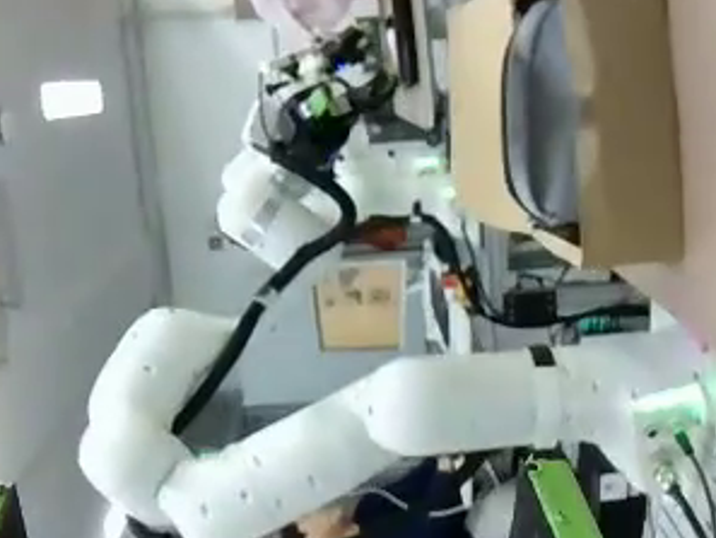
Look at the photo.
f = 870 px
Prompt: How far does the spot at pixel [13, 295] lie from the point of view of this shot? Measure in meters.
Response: Approximately 3.50 meters.

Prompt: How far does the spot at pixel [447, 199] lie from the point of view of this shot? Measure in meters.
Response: Approximately 2.56 meters.

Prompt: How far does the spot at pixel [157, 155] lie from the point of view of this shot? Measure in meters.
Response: Approximately 5.82 meters.

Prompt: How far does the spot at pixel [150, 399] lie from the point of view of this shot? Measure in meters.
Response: Approximately 1.05 meters.

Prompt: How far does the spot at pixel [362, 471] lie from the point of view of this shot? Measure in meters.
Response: Approximately 0.96 meters.

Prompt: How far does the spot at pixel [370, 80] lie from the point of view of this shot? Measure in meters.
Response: Approximately 1.10 meters.

